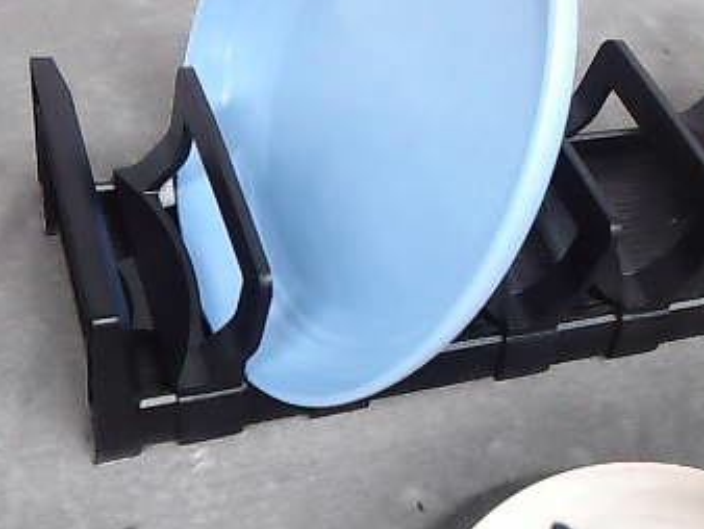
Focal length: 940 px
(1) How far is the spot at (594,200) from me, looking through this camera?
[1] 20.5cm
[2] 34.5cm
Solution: 2
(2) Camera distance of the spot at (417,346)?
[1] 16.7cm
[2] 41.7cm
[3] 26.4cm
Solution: 3
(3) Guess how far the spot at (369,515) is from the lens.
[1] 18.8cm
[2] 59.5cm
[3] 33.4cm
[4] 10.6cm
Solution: 3
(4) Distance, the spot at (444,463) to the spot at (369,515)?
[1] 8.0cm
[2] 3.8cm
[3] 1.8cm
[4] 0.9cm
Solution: 2
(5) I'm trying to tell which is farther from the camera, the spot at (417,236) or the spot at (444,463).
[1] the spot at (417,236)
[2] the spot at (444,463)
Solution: 2
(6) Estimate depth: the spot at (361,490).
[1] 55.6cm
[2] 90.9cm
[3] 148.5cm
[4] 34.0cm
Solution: 4
